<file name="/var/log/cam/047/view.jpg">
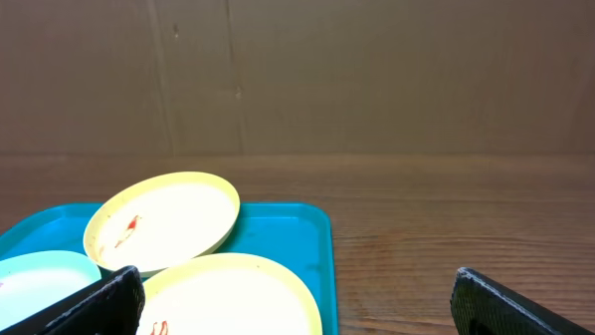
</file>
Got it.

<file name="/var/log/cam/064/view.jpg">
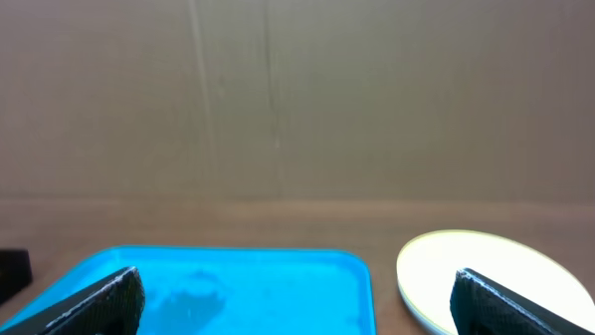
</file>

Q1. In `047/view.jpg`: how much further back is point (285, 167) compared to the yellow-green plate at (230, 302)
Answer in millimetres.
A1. 274 mm.

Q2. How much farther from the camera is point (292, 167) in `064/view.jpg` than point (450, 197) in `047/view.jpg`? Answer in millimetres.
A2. 183 mm.

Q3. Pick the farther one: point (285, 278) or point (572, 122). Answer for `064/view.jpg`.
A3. Point (572, 122).

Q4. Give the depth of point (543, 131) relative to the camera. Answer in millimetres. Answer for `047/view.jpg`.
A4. 584 mm.

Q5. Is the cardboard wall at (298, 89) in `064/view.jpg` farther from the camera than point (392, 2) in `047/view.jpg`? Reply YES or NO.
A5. YES.

